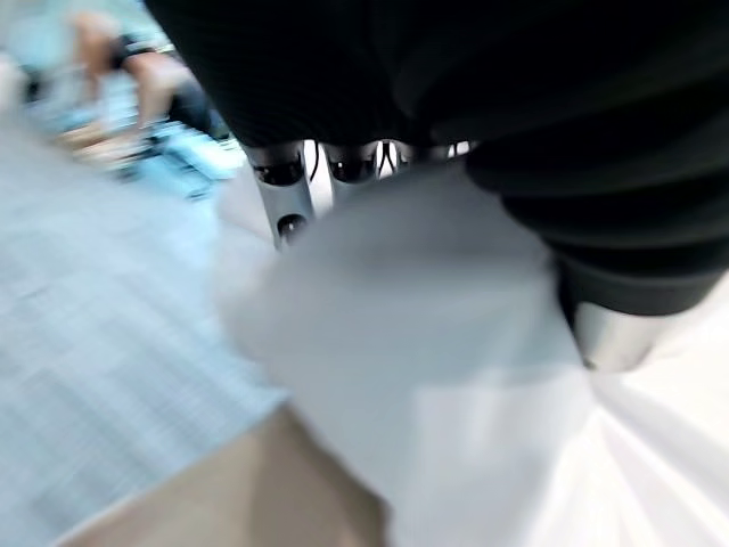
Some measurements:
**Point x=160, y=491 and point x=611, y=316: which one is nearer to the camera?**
Point x=611, y=316

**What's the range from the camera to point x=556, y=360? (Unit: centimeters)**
Approx. 9.7 centimeters

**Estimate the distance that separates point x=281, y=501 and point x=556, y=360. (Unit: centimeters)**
Approx. 15.7 centimeters

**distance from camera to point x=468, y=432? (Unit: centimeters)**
Approx. 10.4 centimeters

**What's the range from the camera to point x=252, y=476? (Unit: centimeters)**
Approx. 18.7 centimeters

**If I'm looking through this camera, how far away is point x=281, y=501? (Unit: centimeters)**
Approx. 17.8 centimeters

